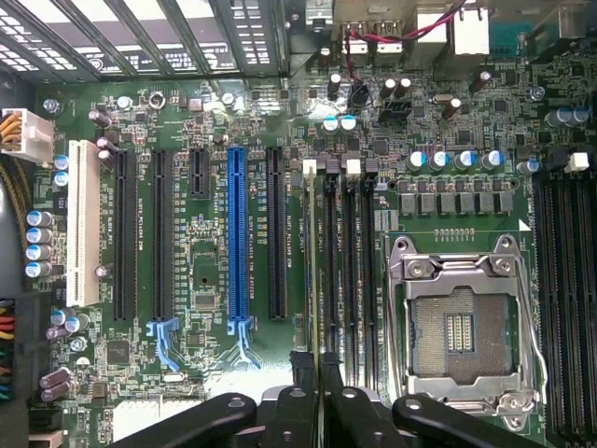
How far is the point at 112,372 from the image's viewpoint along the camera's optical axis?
0.196 meters

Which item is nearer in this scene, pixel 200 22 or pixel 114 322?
pixel 200 22

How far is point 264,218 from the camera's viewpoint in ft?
0.654

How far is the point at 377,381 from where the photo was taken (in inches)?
7.57

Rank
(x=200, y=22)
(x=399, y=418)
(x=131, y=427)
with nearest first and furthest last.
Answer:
(x=399, y=418) < (x=200, y=22) < (x=131, y=427)

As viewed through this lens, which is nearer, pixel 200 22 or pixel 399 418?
pixel 399 418

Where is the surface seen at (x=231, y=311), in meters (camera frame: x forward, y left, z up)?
(0.188, 0.034, -0.042)

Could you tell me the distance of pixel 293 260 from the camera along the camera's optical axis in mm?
198

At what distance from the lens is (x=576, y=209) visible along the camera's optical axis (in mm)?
195

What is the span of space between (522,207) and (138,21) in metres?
0.210

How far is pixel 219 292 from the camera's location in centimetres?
19.8

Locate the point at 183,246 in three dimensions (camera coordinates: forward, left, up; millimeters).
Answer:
(199, 62, -10)

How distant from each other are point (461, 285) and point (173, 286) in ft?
0.497

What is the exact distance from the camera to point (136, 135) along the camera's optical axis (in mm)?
204

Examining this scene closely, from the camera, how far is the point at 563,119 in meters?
0.192

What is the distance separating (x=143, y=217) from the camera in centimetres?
20.0

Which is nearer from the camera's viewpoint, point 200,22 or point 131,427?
point 200,22

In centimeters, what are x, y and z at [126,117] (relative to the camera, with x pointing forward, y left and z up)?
(20.4, 9.6, 6.2)

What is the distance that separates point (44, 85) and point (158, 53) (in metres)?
0.079

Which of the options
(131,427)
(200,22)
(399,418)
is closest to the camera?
(399,418)

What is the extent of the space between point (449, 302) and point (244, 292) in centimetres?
10.7

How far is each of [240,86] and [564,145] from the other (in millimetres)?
182

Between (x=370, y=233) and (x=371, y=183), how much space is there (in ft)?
0.090
